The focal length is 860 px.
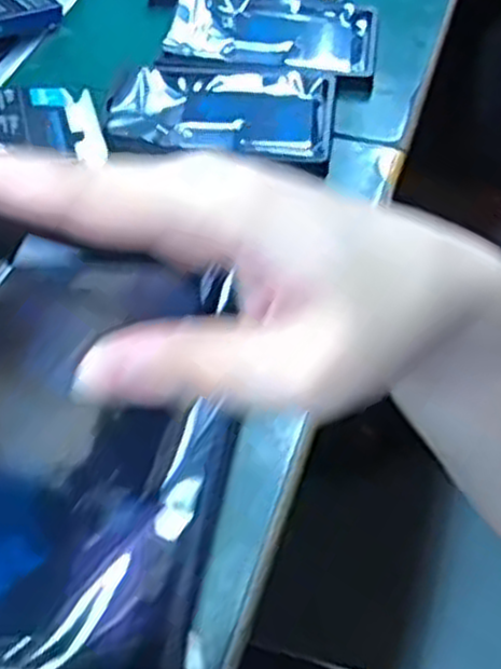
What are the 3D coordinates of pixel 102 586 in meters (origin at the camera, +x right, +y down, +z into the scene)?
(-0.042, 0.068, 0.254)

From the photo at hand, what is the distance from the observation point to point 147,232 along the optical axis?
213 mm

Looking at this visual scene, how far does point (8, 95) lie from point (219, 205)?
0.394 meters

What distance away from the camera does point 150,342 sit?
0.745 feet

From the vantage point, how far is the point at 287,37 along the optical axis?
63.9 centimetres

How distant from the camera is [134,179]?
0.718 feet

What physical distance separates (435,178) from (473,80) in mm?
147

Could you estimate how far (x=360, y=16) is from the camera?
2.137 ft

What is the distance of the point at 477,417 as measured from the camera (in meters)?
0.315

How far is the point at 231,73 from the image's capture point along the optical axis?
602 millimetres

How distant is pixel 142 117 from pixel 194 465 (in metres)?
0.379

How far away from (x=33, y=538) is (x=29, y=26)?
509 millimetres

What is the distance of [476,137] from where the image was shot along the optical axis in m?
0.878

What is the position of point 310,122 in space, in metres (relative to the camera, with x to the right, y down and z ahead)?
(0.042, -0.146, 0.583)

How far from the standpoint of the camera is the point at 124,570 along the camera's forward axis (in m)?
0.256

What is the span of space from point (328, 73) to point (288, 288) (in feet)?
1.367

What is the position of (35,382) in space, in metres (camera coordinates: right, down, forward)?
(-0.058, 0.012, 0.232)
